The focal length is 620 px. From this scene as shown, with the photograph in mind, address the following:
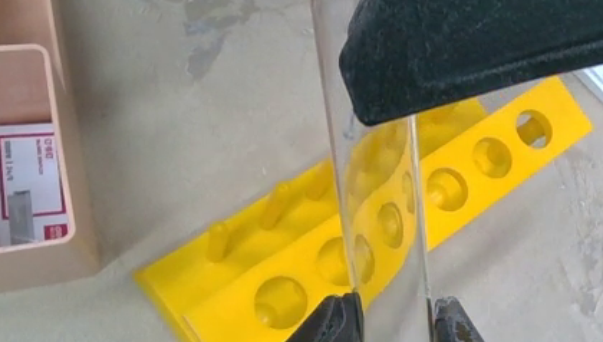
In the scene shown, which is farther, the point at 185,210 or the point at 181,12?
the point at 181,12

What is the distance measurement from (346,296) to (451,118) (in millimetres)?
269

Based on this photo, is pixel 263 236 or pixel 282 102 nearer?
pixel 263 236

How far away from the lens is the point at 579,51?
8.8 cm

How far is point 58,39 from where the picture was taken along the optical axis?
341 millimetres

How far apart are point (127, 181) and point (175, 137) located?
0.119 ft

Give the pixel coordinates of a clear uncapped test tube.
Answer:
[372,173]

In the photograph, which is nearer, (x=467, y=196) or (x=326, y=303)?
(x=326, y=303)

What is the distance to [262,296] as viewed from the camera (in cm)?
26.3

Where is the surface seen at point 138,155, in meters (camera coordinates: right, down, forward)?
(-0.087, -0.007, 0.364)

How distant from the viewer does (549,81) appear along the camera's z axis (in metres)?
0.32

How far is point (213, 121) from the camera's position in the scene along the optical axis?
0.38m

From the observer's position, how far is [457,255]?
0.38 m

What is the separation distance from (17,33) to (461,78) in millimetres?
320

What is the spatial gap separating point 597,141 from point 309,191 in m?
0.22

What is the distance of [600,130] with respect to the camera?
428mm

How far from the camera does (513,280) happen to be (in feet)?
1.25

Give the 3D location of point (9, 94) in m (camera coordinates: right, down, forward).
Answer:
(-0.129, -0.034, 0.313)
